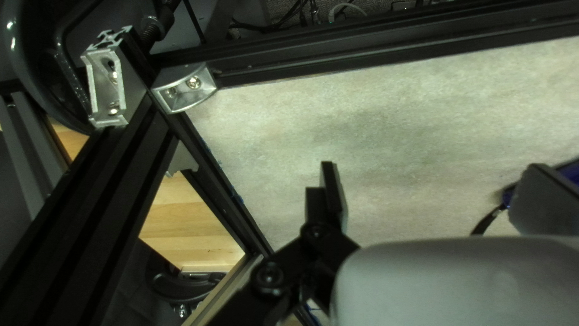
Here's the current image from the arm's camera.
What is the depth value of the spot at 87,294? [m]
0.135 m
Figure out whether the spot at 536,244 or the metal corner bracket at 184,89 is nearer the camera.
the spot at 536,244
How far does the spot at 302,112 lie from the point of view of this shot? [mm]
212 mm
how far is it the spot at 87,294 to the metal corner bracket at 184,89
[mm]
119 mm
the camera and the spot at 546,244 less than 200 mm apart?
yes
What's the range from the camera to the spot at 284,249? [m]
0.107 m
